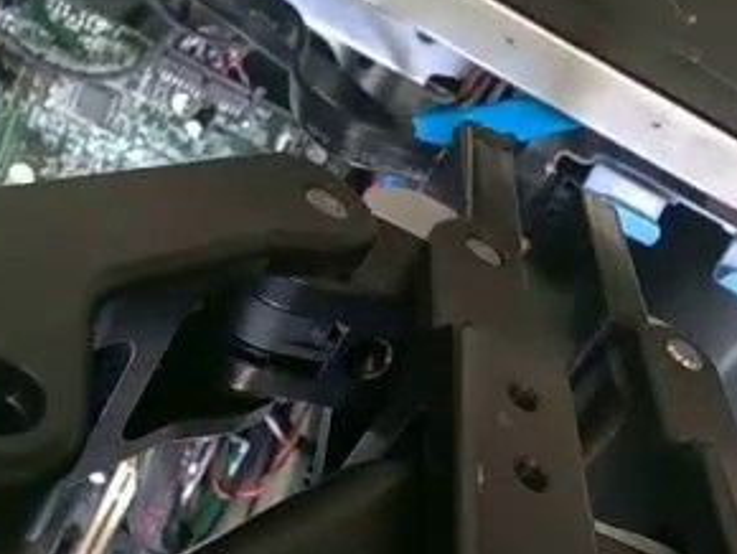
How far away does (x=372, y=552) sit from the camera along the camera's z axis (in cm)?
8.0

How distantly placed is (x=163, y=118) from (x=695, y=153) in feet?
0.73

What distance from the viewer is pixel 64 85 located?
0.35 metres

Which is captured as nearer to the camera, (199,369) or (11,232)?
(11,232)

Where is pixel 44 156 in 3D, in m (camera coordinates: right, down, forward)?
(-0.111, -0.042, 0.361)

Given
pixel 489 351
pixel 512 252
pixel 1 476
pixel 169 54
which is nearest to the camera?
pixel 1 476

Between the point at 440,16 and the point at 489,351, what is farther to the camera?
the point at 440,16

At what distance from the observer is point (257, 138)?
346 mm

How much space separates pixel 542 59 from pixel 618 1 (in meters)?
0.01

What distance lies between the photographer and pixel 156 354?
98 millimetres

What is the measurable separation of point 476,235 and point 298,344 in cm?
2.8

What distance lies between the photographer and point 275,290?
0.10 meters

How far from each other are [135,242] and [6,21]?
27.5 cm

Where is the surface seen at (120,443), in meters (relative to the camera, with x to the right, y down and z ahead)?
(-0.023, 0.016, 0.099)

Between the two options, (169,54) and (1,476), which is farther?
(169,54)

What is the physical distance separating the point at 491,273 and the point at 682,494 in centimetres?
3.4

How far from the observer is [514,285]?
0.12 m

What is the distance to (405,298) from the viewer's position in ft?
0.37

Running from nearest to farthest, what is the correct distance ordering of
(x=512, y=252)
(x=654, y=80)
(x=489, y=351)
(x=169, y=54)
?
(x=489, y=351) < (x=512, y=252) < (x=654, y=80) < (x=169, y=54)

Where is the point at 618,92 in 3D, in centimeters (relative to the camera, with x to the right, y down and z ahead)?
(4.1, -3.0, 16.2)

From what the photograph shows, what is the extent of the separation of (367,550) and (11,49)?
30.3 centimetres

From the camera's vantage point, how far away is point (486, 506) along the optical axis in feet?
0.26

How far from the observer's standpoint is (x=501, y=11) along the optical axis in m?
0.16
